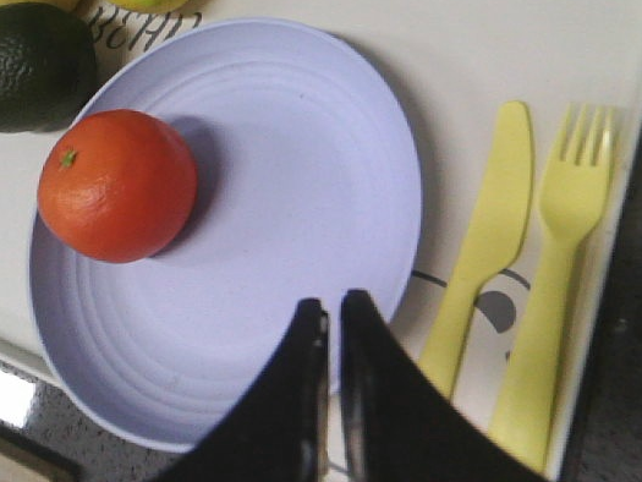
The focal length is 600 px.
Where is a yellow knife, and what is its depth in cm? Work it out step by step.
Pixel: (493, 241)
Edges: (462, 243), (513, 259)
Size in pixels = √((513 - 462)² + (259 - 243)²) = 53 px
True size ≈ 2.1 cm
Depth = focal length × true size / size in pixels = 600 × 2.1 / 53 = 23.8 cm
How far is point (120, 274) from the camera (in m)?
0.31
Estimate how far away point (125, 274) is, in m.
0.31
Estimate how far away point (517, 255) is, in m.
0.24
